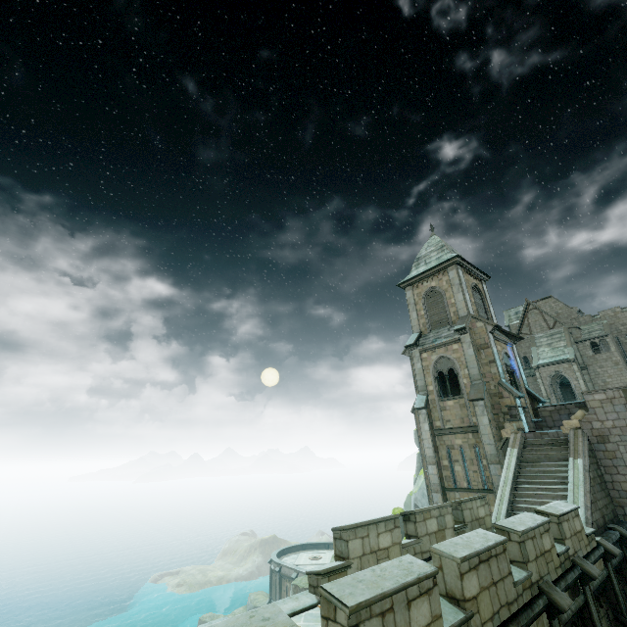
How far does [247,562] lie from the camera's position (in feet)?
244

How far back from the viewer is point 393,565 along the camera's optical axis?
5.49 metres

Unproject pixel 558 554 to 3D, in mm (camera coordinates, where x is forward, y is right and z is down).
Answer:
(8617, 6746, 6638)

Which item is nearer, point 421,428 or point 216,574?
point 421,428

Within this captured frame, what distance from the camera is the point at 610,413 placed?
15133 mm

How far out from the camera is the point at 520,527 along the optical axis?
805 centimetres

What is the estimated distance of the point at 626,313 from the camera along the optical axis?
41.8 metres

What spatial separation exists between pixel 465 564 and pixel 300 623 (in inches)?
145

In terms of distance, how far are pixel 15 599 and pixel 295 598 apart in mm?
121052

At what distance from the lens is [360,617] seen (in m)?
4.32

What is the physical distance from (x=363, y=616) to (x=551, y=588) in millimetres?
6358

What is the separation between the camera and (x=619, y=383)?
38625mm

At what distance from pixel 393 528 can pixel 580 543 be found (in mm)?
6018

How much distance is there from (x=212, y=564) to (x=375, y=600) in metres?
98.7

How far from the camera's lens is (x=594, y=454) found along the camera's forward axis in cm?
1512

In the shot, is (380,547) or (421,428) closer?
(380,547)

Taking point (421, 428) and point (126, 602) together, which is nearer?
point (421, 428)

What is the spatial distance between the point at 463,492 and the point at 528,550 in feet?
45.5

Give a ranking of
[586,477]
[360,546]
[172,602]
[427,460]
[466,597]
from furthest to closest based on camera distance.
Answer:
1. [172,602]
2. [427,460]
3. [586,477]
4. [360,546]
5. [466,597]

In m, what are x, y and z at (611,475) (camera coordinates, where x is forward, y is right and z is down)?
(14.62, 13.91, 7.56)

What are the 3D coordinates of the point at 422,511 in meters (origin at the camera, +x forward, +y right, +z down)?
(10.81, 3.77, 6.84)

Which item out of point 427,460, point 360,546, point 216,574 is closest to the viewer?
point 360,546

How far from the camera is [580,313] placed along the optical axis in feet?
170
